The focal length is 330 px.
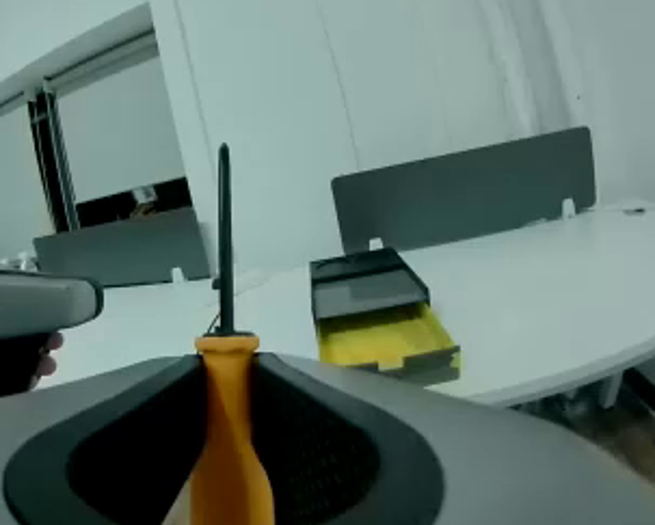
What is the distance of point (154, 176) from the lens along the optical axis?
1.179 metres

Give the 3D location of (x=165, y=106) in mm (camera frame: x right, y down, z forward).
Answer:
(-630, -621, 1092)

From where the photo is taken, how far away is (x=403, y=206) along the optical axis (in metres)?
0.936

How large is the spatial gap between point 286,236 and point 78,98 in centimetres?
116.4

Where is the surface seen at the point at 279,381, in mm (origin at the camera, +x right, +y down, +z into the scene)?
(-13, 37, 100)

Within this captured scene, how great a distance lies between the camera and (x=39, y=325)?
0.398 ft

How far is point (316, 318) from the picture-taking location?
583 millimetres

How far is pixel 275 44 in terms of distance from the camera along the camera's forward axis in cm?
88.9

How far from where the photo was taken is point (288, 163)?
39.64 inches

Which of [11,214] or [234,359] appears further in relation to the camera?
[11,214]

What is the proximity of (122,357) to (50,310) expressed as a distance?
0.590 meters

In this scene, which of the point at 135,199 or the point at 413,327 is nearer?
the point at 413,327

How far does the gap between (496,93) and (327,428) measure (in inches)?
45.93

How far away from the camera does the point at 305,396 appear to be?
0.089 m

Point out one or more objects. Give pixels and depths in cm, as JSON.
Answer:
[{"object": "screwdriver", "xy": [225, 472], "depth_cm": 11.7}]

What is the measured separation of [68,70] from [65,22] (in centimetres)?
25.7

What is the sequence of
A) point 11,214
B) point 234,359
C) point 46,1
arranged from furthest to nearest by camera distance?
point 11,214, point 46,1, point 234,359

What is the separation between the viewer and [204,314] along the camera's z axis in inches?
31.17
